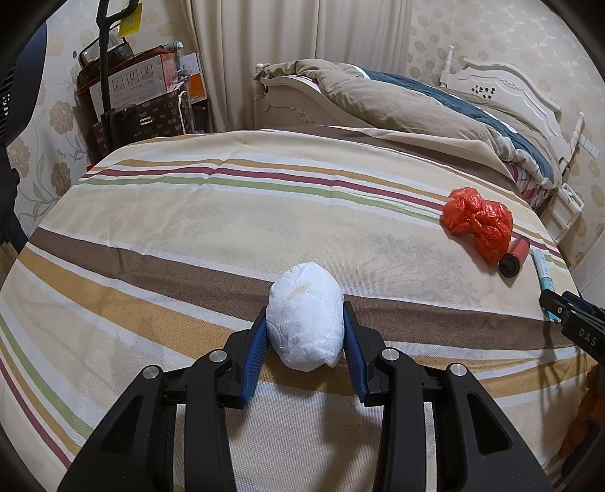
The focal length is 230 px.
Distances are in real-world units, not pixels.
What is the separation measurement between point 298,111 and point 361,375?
1.05m

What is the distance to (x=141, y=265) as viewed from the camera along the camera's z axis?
142mm

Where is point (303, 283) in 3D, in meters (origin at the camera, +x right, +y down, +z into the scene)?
(0.000, 0.013, 0.107)

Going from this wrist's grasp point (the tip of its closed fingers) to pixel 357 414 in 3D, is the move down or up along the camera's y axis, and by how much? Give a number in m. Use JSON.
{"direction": "down", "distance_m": 0.044}

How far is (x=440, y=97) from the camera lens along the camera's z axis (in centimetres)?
90.2

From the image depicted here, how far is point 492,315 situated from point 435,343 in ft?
0.21

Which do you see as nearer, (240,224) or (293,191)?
(240,224)

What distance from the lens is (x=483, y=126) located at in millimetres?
350

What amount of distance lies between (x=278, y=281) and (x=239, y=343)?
37mm

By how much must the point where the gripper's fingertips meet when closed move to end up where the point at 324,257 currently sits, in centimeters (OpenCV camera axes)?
(1.4, -3.3, 2.6)

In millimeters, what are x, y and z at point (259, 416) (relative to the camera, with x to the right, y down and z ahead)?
(-21, 78, 90)

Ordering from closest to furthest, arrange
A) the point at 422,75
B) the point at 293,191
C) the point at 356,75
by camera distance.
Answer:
the point at 293,191, the point at 356,75, the point at 422,75

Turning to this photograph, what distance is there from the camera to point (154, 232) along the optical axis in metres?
0.16

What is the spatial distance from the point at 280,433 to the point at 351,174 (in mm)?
230

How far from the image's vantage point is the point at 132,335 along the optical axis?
4.25 inches

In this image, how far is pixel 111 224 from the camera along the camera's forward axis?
0.552 ft

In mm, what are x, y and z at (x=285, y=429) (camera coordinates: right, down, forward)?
(-9, 83, 87)

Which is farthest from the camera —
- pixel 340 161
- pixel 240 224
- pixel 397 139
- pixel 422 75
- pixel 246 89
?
pixel 422 75

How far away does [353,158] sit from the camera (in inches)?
10.01

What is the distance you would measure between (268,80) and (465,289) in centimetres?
130.7

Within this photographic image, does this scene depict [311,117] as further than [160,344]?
Yes

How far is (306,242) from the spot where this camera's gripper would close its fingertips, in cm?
5.5

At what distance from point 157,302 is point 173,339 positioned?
0.03 meters

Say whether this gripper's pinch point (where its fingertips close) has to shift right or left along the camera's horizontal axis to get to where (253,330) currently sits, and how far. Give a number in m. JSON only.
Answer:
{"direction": "left", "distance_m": 0.021}

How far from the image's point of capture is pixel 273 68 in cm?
92.3

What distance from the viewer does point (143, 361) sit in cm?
9.9

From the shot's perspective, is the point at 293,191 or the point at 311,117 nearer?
the point at 293,191
